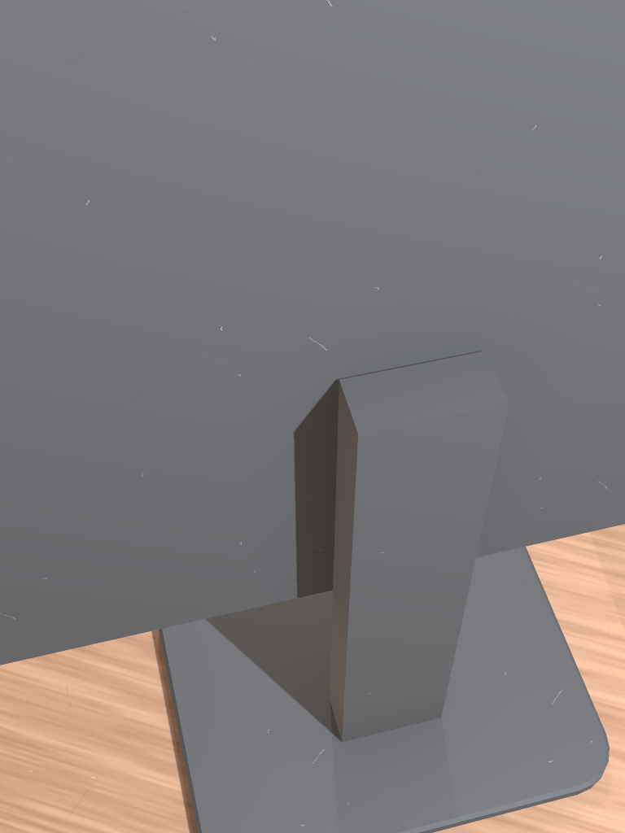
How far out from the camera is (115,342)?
1.218 ft

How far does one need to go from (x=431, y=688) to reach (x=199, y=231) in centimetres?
32.3

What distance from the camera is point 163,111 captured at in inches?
12.10

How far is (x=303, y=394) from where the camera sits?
41.7 cm

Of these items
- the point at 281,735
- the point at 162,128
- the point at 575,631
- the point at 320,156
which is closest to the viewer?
the point at 162,128

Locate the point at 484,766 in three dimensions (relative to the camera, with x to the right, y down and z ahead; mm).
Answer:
(90, 182, 603)

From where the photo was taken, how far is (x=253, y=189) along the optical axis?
0.336m

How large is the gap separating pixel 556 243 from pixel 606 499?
0.599 ft

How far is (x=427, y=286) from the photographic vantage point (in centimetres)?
38.8

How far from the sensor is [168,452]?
0.423m

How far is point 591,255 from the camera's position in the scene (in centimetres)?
39.7

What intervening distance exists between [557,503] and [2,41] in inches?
13.14

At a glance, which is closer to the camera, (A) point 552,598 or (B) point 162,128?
(B) point 162,128

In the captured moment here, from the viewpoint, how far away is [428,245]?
37.3cm

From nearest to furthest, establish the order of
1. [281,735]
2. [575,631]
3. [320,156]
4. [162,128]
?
[162,128] → [320,156] → [281,735] → [575,631]

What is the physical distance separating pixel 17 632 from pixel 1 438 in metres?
0.133

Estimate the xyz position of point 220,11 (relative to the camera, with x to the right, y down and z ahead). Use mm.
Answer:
(-23, -101, 289)

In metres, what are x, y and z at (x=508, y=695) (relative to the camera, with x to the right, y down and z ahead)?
(0.106, 0.151, 0.627)

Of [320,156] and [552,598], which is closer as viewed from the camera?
[320,156]

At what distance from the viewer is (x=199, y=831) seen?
0.583 metres

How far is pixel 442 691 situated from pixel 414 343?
0.248 metres

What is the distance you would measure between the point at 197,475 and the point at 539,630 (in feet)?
0.951
